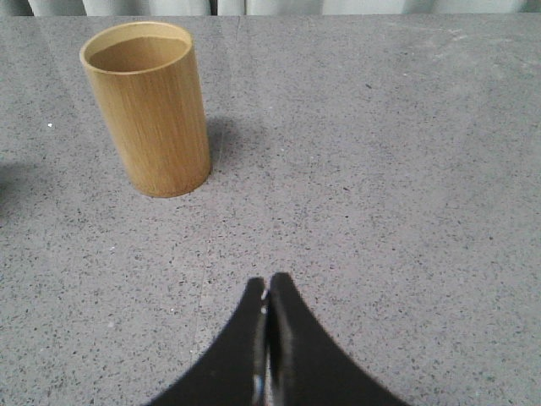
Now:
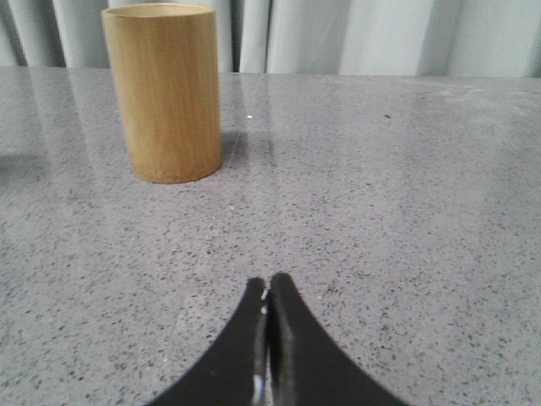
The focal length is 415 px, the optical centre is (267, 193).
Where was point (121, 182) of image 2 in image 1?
[122, 197]
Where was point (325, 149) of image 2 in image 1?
[307, 140]
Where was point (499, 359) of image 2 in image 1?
[432, 379]
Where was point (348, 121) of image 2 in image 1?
[330, 95]
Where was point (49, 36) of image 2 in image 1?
out of view
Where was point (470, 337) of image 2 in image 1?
[413, 359]
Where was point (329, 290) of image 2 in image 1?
hidden
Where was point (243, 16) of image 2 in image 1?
out of view
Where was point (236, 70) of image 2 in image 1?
[214, 13]
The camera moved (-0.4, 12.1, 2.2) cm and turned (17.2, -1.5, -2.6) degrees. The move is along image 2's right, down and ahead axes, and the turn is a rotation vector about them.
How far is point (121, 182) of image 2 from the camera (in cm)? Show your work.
Same point in image 1: (122, 197)
Lens distortion: small
Corrected for the turn = (122, 197) rotated by (-17.2, 1.5, 2.6) degrees = (125, 318)
Shift in y = 318 - 182 = 136 px
Pixels from centre = 318 - 193 = 125 px
Depth = (focal length × move down - pixels from centre × move ahead) / shift = (415 × 12.1 - 125 × 2.2) / 136 = (5021.5 - 275) / 136 = 4746.5 / 136 = 34.9 cm
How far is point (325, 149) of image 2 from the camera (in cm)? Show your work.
Same point in image 1: (307, 140)
Lens distortion: small
Corrected for the turn = (307, 140) rotated by (-17.2, 1.5, 2.6) degrees = (318, 268)
Shift in y = 268 - 149 = 119 px
Pixels from centre = 268 - 193 = 75 px
Depth = (focal length × move down - pixels from centre × move ahead) / shift = (415 × 12.1 - 75 × 2.2) / 119 = (5021.5 - 165) / 119 = 4856.5 / 119 = 40.8 cm
